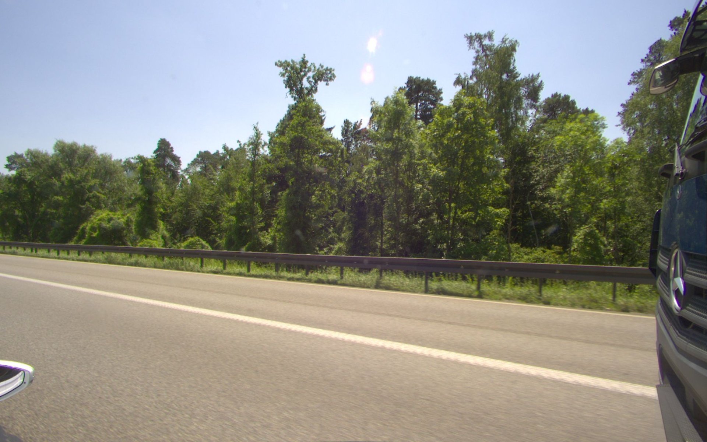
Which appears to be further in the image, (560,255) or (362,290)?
(560,255)

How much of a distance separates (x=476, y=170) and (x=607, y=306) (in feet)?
41.8

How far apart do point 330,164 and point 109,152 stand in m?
38.6

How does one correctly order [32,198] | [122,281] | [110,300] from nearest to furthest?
[110,300] → [122,281] → [32,198]

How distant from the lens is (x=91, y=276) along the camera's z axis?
1174cm

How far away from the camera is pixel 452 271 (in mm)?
8689

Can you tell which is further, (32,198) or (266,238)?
(32,198)

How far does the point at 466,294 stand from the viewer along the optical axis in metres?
8.38

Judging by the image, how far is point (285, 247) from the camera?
24565 millimetres

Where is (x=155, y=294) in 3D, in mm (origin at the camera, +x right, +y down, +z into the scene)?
(-4713, 1519, 8604)

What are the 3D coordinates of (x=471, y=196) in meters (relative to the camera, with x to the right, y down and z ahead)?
(6.98, -1.76, 21.48)

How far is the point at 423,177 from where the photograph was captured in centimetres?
1892

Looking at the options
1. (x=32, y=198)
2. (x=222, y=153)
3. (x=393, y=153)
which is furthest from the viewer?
(x=222, y=153)

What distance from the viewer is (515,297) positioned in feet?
27.0

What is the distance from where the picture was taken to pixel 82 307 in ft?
23.1

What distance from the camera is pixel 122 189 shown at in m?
49.7

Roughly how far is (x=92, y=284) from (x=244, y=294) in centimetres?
480

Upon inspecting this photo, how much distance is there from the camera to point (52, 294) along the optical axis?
854 cm

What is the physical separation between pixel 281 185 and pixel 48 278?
25486 millimetres

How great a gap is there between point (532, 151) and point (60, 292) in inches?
1164

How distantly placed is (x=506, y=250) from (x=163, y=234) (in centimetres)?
3709

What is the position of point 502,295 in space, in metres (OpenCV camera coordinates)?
(3.40, 1.51, 8.31)

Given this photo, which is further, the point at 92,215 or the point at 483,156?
the point at 92,215
